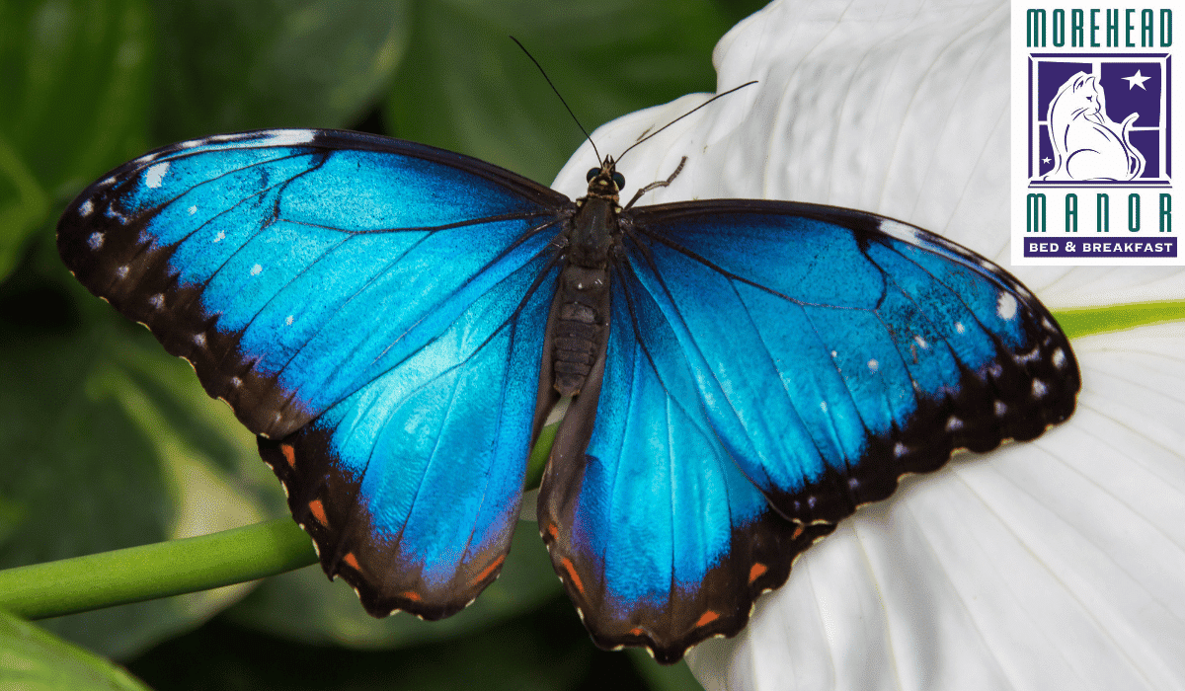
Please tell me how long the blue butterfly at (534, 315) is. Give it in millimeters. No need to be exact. 116 mm
